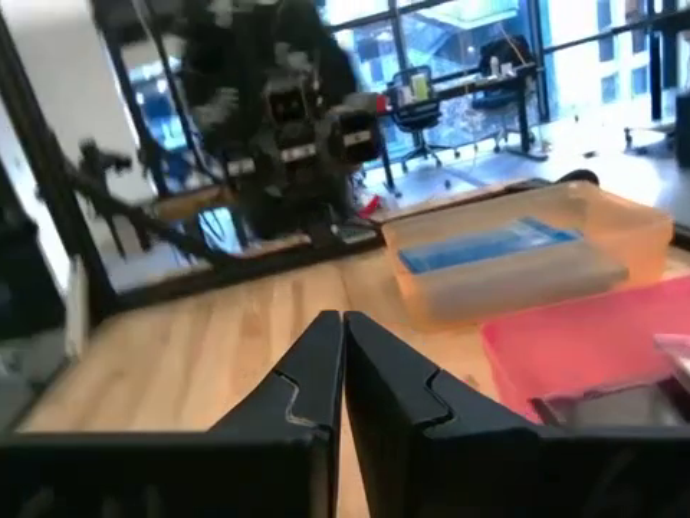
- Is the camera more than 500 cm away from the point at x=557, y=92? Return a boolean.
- False
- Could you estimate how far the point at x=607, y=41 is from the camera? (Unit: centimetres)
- 363.6 cm.
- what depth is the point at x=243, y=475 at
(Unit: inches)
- 1.3 in.
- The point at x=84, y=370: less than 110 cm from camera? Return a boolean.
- True
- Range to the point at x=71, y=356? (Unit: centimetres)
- 59.5 cm.
